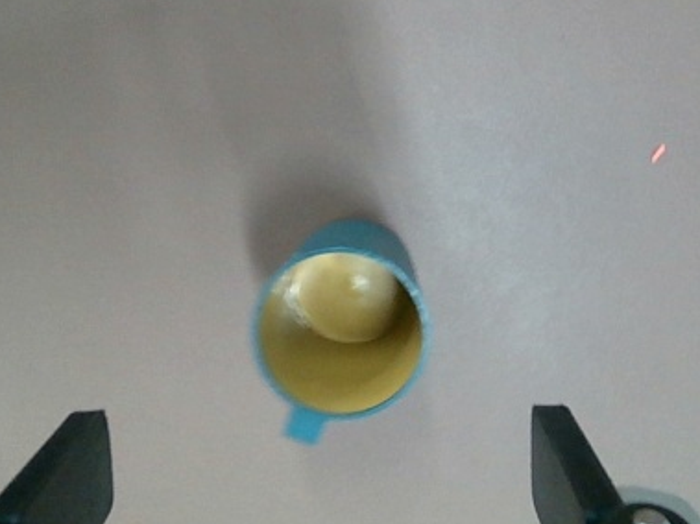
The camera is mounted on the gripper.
**How far is the cup @ 344,333 from where the picture was taken? Roughly is fine.**
~41 centimetres

